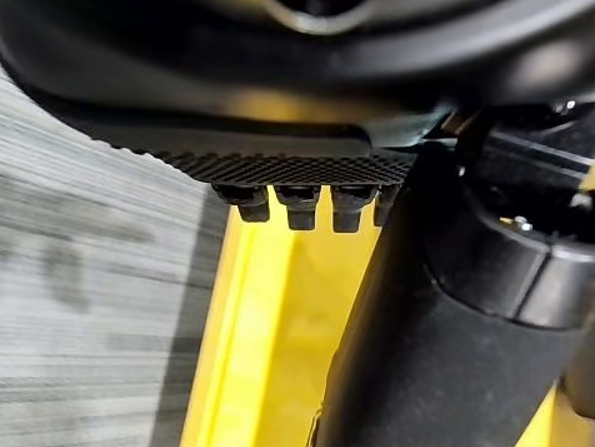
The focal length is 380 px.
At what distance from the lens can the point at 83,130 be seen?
66mm

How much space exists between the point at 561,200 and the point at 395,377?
0.146ft

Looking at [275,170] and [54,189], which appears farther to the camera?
[54,189]

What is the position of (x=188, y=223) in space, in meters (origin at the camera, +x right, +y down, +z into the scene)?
(-0.209, 0.004, 0.749)

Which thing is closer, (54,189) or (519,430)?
(519,430)

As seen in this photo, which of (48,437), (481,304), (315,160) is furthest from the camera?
(48,437)

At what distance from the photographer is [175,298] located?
0.727 meters

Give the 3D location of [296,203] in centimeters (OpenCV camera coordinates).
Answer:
(0.0, -0.9, 17.9)

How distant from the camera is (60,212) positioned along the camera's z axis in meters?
0.612

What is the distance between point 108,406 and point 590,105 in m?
0.762

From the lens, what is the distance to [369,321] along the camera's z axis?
0.073 meters

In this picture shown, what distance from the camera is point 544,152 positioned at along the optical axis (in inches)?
2.51

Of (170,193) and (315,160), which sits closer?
(315,160)

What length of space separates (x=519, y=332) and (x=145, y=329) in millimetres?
722

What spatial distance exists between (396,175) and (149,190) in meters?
0.673

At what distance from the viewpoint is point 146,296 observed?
69.2 centimetres

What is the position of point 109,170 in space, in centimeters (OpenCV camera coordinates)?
(-30.7, -8.2, 66.0)

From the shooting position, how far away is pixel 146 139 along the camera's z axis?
0.226ft

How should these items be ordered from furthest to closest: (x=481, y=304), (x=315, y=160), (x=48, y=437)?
(x=48, y=437) → (x=315, y=160) → (x=481, y=304)

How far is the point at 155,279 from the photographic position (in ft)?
2.311

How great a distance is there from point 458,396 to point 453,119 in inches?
1.96

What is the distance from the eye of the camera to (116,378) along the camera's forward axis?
2.146 ft

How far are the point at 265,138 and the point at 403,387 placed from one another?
0.052 metres
